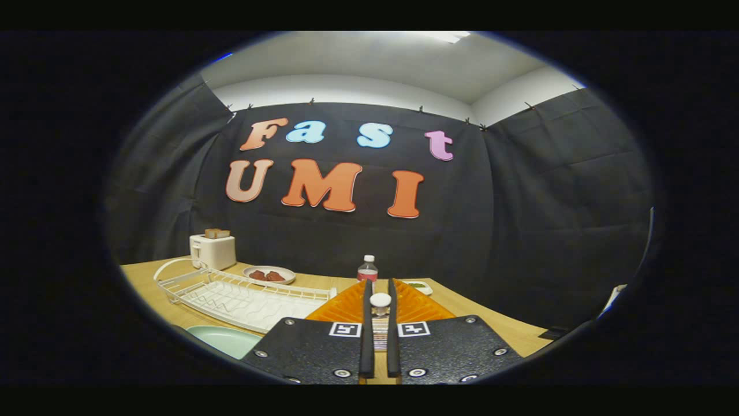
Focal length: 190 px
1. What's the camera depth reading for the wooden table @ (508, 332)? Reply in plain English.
Roughly 27.4 centimeters.
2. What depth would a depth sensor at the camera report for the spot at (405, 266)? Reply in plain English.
Depth: 82.5 centimeters.
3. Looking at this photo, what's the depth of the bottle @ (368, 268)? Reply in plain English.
About 52.5 centimeters from the camera.
